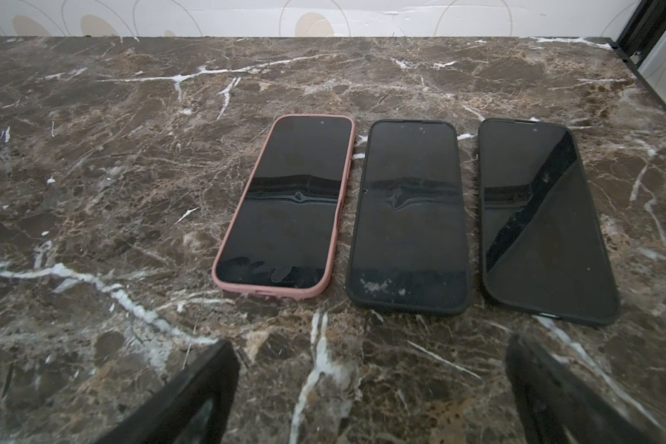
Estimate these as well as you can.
### how much further does the gripper need to advance to be level with the pink-cased phone seen at column 287, row 204
I need it in cm.
11.1 centimeters

### Relative to my fingertips, how far to the side is the pink-cased phone seen at column 287, row 204? I need it in cm.
5.8 centimeters left

